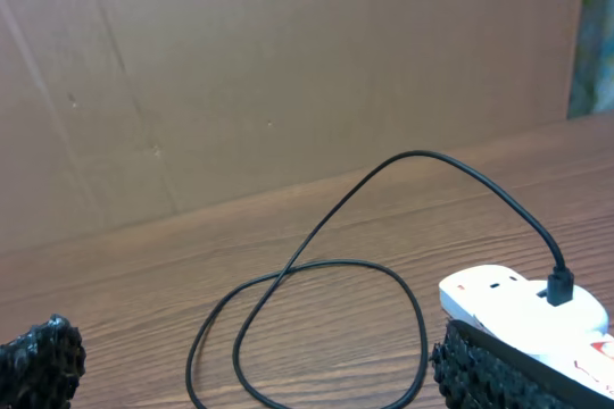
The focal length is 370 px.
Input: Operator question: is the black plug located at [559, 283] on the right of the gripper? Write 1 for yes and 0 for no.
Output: 1
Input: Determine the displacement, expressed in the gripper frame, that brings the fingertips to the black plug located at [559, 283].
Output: right 18.0 cm / down 6.7 cm / forward 11.2 cm
